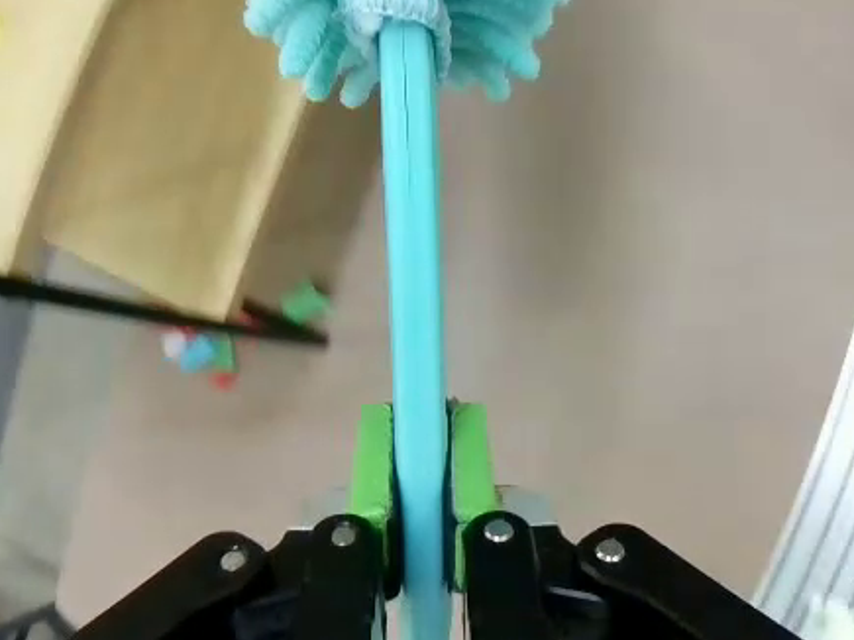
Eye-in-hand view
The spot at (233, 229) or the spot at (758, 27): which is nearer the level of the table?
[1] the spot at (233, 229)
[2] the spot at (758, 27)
[2] the spot at (758, 27)
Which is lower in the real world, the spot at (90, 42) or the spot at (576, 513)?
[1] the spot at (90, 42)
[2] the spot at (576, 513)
[2] the spot at (576, 513)
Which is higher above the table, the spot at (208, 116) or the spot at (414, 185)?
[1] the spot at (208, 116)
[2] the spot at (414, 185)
[2] the spot at (414, 185)
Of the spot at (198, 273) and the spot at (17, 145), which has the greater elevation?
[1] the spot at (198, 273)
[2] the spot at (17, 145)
[2] the spot at (17, 145)
